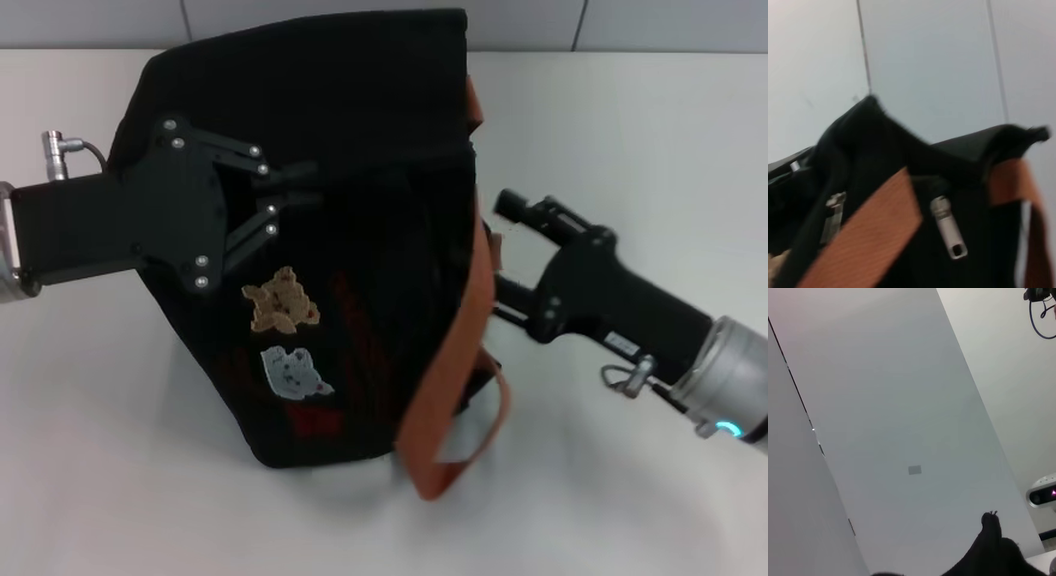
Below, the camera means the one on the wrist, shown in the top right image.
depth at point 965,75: 657 millimeters.
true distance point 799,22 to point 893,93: 273 millimeters.
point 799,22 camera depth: 838 millimeters.
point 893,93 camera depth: 833 millimeters.
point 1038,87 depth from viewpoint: 547 millimeters.
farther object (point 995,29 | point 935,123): Point 935,123.
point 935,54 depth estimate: 714 millimeters.
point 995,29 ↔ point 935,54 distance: 147 millimeters.
